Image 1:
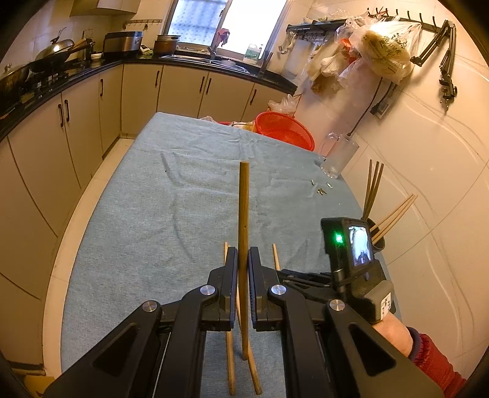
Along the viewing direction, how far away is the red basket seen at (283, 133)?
1037 mm
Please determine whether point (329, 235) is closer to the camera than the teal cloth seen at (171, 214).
yep
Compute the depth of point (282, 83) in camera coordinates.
1384 mm
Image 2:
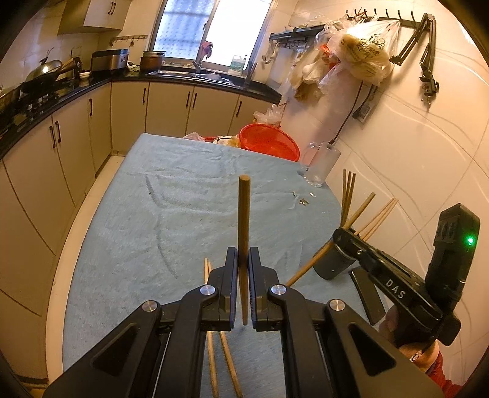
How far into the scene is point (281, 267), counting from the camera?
355 mm
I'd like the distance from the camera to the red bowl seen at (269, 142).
1087 mm
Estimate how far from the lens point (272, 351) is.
225 mm
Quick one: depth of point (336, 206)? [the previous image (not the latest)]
497 mm
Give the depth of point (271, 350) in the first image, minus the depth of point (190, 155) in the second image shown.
-331 mm
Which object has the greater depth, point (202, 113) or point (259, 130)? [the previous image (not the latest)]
point (202, 113)
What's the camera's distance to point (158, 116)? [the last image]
1325 mm
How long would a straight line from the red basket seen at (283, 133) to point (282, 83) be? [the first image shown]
731 mm
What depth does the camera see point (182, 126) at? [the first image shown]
504 mm
